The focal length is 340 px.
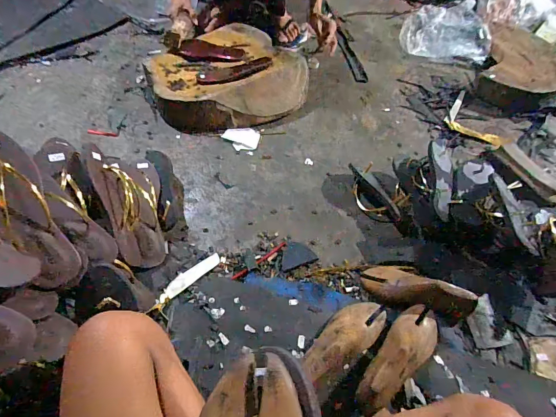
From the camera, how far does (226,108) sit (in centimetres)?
98.2

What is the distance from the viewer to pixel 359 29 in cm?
134.8

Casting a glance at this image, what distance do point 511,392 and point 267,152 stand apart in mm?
771

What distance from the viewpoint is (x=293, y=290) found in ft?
2.350

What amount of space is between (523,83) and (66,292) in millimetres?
1358

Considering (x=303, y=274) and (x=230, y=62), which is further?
(x=230, y=62)

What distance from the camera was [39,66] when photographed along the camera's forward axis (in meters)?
1.138

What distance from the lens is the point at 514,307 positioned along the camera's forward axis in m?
0.715

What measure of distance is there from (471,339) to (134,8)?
64.61 inches

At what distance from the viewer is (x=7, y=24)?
50.65 inches

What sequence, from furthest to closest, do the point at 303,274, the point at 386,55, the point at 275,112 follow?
the point at 386,55, the point at 275,112, the point at 303,274

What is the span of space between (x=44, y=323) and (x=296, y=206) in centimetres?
55.6

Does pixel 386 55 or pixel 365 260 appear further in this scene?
pixel 386 55

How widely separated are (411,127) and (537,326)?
2.046ft

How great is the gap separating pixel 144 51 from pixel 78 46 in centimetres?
23.5

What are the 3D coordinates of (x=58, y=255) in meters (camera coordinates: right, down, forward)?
(-0.328, 0.071, 0.510)

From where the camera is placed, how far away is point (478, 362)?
26.03 inches

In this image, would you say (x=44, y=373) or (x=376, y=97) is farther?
(x=376, y=97)

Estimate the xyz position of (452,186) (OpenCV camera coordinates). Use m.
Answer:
(0.417, -0.051, 0.814)

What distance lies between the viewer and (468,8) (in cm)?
133.6

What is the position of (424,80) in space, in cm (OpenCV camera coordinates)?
(51.1, -44.5, 120.7)

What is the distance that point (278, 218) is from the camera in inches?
32.70

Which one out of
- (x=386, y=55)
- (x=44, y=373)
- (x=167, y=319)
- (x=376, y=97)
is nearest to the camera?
(x=44, y=373)
